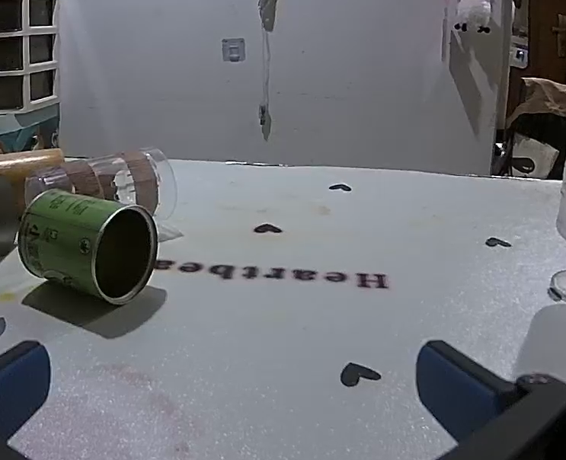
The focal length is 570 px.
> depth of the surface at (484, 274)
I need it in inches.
It's 18.5 inches away.
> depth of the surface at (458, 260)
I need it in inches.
It's 19.6 inches away.
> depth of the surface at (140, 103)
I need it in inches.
It's 54.2 inches away.
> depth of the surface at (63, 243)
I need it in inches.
It's 14.9 inches away.
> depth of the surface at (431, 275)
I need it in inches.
It's 18.5 inches away.
